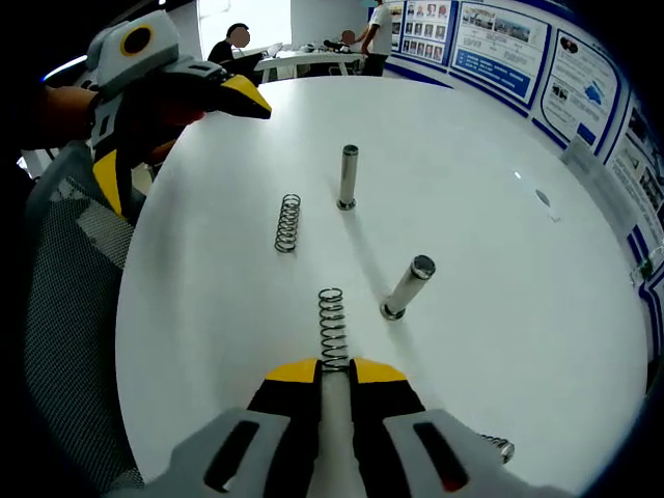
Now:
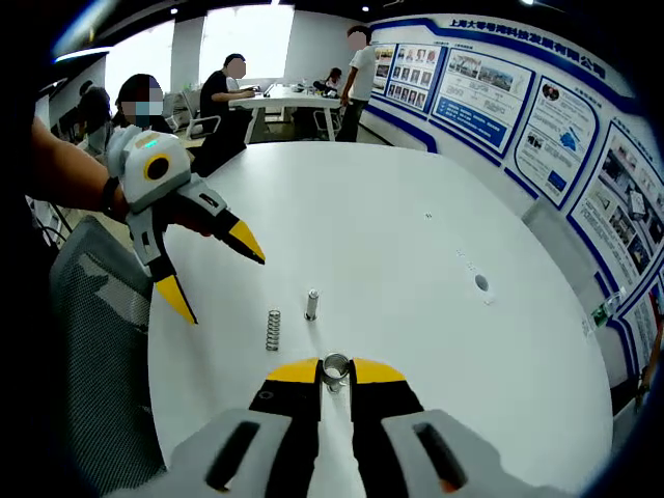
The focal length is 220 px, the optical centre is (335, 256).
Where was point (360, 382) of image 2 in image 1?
on the gripper
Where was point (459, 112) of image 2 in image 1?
[479, 63]
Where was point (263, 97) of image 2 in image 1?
[272, 58]
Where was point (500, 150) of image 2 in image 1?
[526, 101]
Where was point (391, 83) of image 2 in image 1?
[405, 39]
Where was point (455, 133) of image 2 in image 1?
[478, 84]
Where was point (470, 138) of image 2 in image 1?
[494, 89]
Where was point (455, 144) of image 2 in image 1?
[479, 95]
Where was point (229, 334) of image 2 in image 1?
[222, 237]
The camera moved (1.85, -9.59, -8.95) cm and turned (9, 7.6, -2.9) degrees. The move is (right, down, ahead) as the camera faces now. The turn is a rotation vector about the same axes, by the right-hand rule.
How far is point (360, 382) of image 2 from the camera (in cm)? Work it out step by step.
In image 1: it moves with the camera, so can't triangulate
Estimated depth ≈ 8.0 cm
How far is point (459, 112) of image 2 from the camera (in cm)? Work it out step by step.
In image 1: (479, 63)
Lens distortion: too large to triangulate
Estimated depth ≈ 176.4 cm
